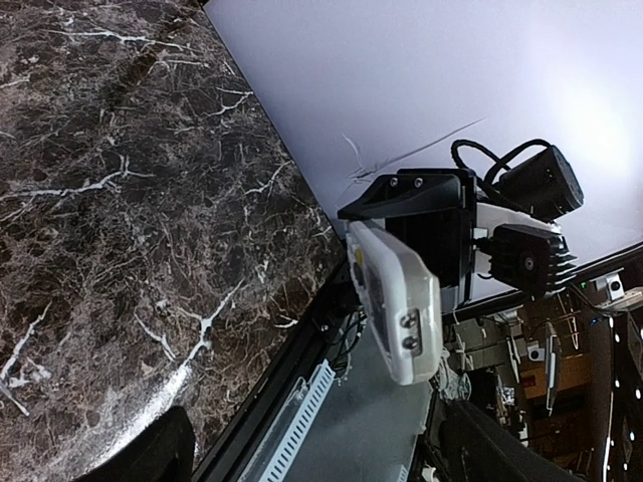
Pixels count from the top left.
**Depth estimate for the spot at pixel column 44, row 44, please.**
310 millimetres.

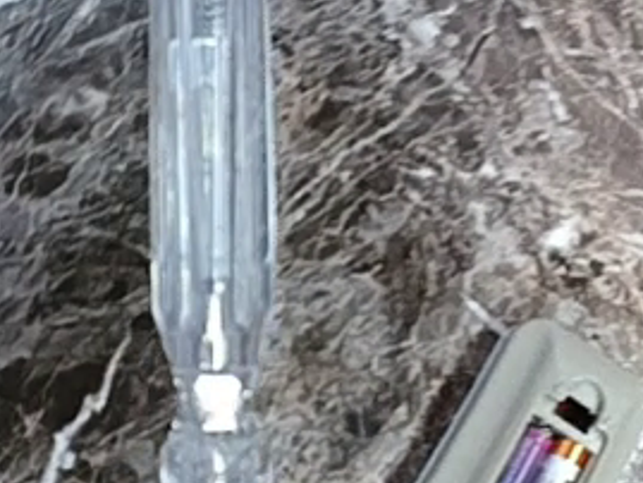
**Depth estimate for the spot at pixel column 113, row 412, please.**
209 millimetres.

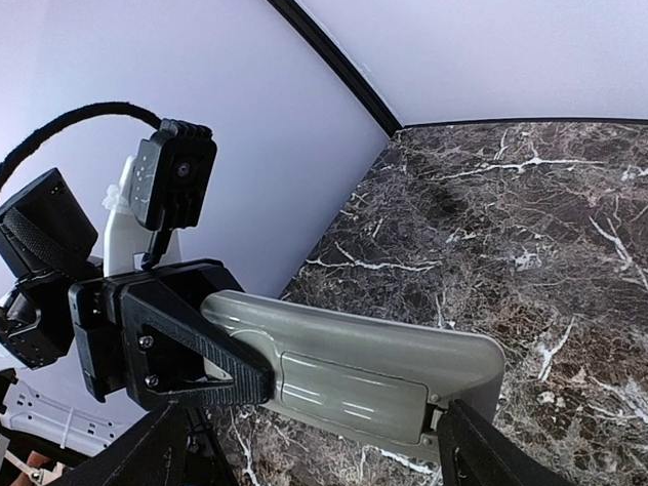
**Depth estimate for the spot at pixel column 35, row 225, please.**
163 millimetres.

